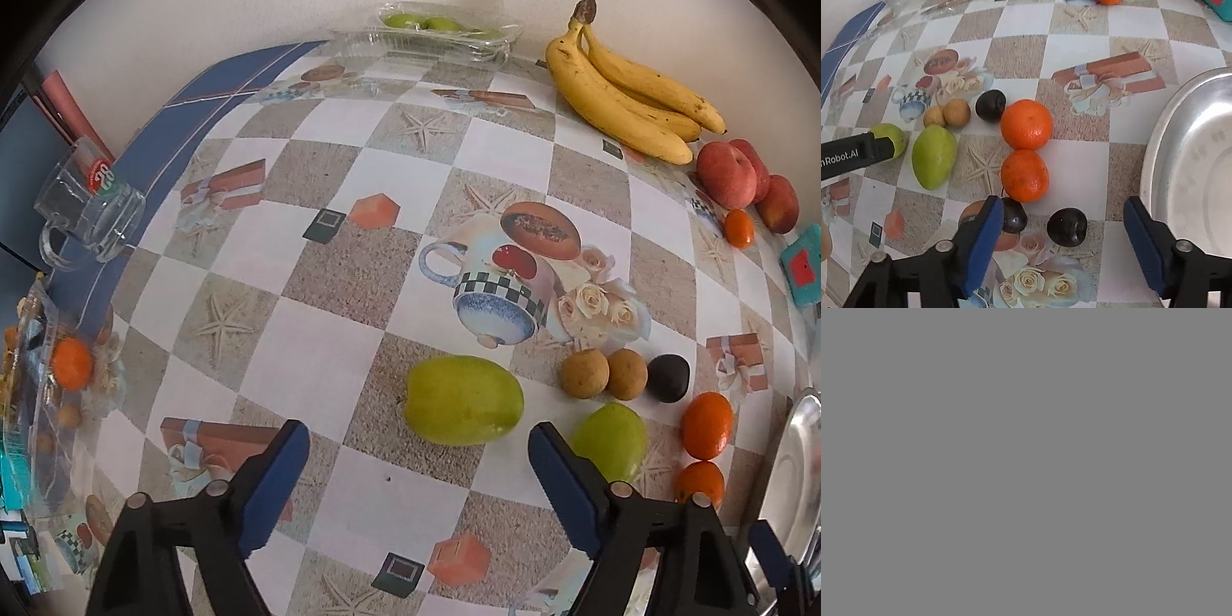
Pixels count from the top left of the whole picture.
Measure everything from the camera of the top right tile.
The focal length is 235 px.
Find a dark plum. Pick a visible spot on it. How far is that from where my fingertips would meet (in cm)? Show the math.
Where the fingertips would meet: at (1063, 204), depth ≈ 12.9 cm
Dark plum: at (1066, 227), depth ≈ 14.2 cm
Ahead = object depth - fingertip depth = 14.2 - 12.9 = 1.3 cm
Right of the fingertips ≈ 0.2 cm
Down from the fingertips ≈ 1.9 cm
Total distance = sqrt(ahead^2 + right^2 + down^2) = sqrt(1.3^2 + 0.2^2 + 1.9^2) = 2.3 cm
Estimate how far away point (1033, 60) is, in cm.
22.6
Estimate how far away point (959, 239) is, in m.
0.076
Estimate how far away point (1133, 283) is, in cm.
13.8
